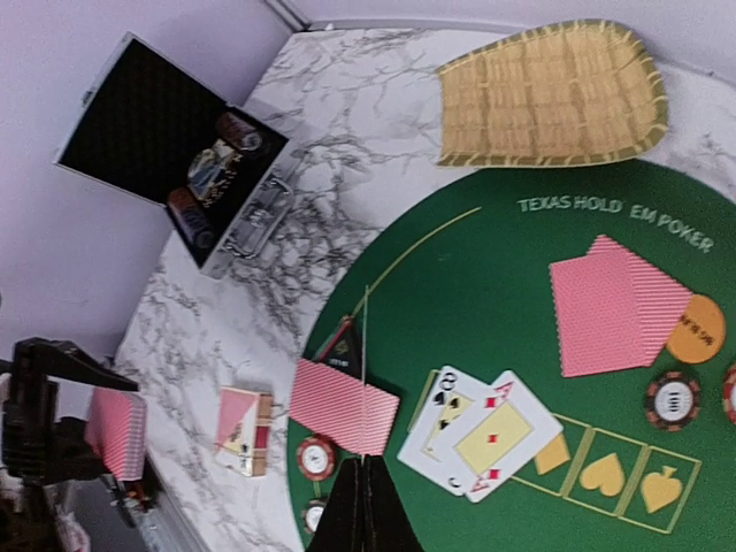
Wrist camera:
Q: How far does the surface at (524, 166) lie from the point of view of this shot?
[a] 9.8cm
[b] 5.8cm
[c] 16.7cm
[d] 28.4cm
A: [d] 28.4cm
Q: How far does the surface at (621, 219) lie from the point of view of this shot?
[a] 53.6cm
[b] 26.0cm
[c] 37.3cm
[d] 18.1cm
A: [b] 26.0cm
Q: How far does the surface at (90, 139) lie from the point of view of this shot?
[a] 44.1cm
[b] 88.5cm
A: [a] 44.1cm
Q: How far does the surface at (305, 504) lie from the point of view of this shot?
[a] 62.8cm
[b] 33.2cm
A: [b] 33.2cm
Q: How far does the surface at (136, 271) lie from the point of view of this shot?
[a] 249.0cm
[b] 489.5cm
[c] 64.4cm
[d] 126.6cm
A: [c] 64.4cm
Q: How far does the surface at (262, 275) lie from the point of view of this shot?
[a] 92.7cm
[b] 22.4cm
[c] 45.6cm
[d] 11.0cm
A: [c] 45.6cm
